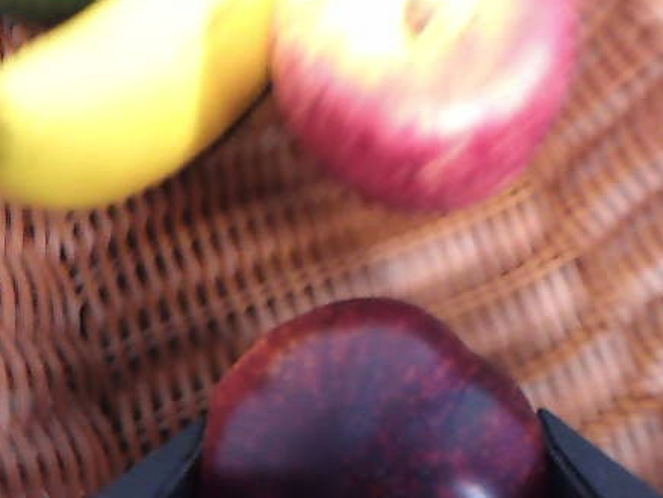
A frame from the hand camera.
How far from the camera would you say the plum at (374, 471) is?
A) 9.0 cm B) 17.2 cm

A

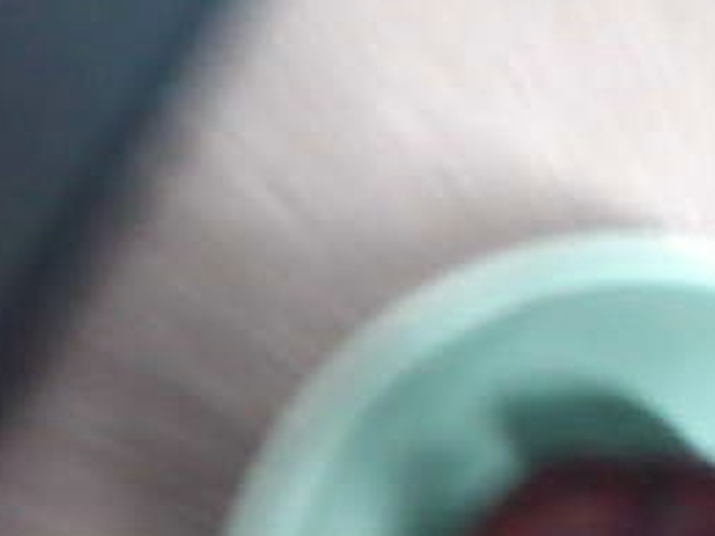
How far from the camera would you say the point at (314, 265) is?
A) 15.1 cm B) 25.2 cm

B

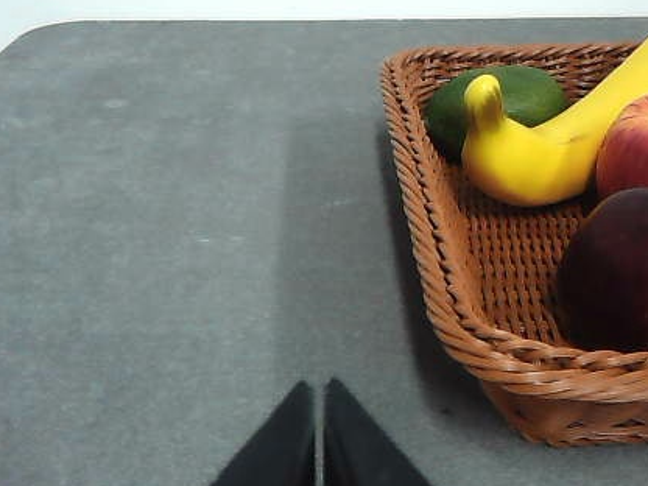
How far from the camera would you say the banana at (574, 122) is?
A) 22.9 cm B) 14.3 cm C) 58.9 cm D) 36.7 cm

D

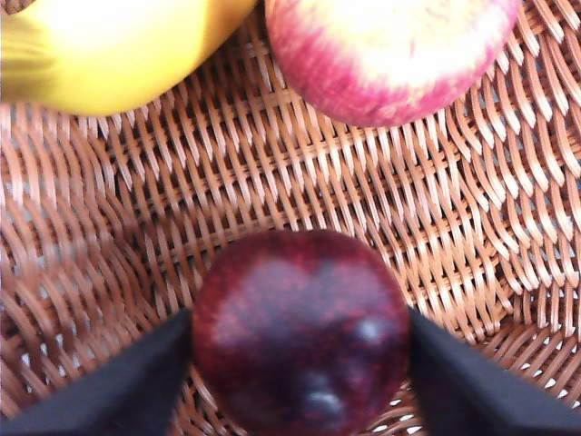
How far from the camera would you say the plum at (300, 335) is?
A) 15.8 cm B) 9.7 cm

B

